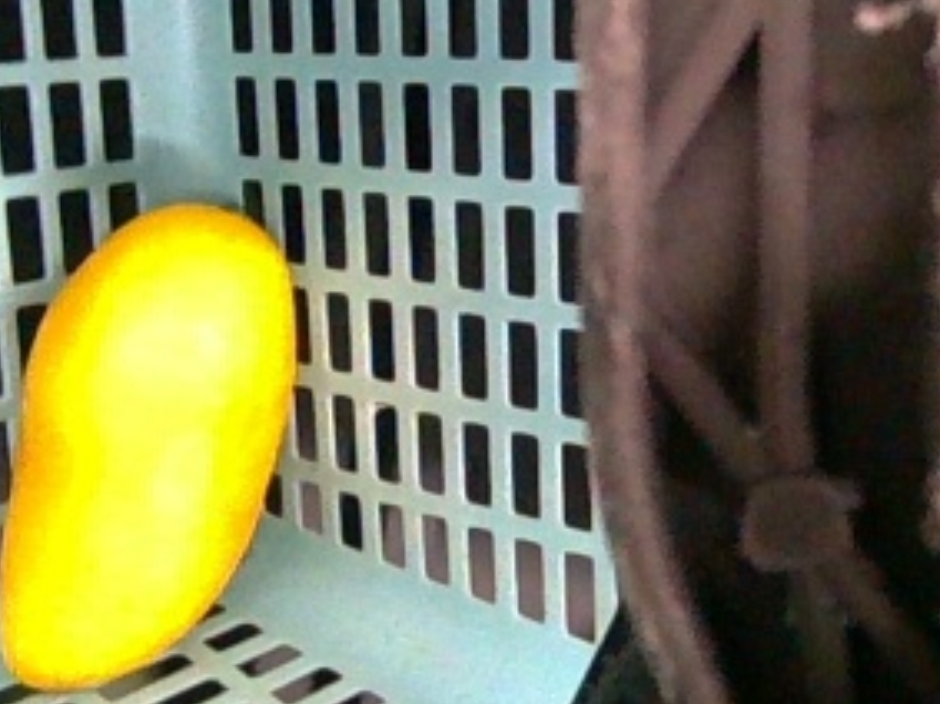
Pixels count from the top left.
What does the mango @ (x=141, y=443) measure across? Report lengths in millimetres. I'd put it at 60 mm.
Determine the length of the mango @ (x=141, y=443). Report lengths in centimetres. It comes to about 11.2 cm.
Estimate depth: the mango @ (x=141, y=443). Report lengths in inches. The depth is 11.7 in.
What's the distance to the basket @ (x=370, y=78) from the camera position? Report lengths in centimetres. Roughly 31.4 cm from the viewpoint.
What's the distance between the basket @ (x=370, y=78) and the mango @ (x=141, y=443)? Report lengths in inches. I get 3.9 in.
